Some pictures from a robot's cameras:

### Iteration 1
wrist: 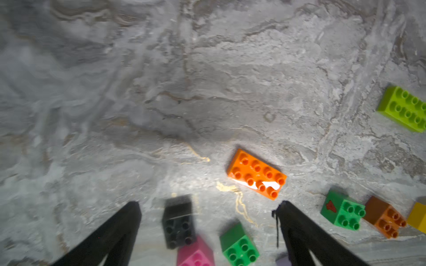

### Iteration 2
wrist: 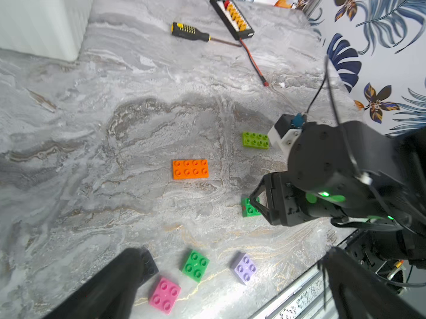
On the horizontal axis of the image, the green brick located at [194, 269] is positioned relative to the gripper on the left.
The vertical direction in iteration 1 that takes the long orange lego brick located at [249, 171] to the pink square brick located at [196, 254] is down.
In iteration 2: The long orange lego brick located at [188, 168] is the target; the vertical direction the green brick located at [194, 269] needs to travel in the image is up.
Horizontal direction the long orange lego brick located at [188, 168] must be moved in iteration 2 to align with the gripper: right.
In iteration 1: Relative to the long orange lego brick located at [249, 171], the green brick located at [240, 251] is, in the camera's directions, 1.0 centimeters left, 8.4 centimeters down and 0.1 centimeters back.
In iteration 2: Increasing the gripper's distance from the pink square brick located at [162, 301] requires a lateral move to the right.
